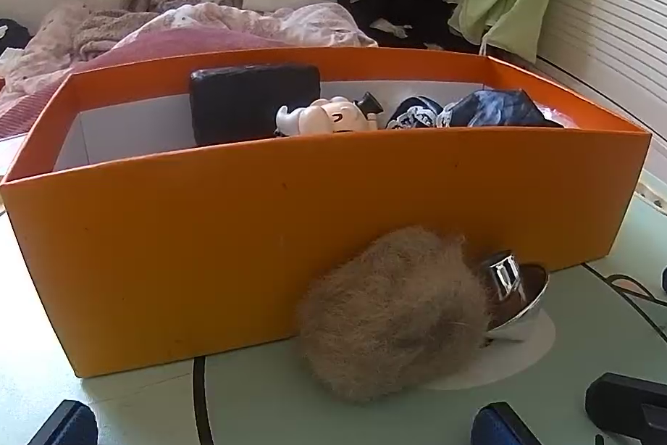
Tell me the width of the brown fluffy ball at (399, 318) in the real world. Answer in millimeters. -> 51 mm
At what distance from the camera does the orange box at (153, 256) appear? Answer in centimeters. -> 10.7 cm
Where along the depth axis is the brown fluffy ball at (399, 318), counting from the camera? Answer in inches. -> 4.2 in
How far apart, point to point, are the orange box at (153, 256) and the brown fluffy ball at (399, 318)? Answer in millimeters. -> 62 mm
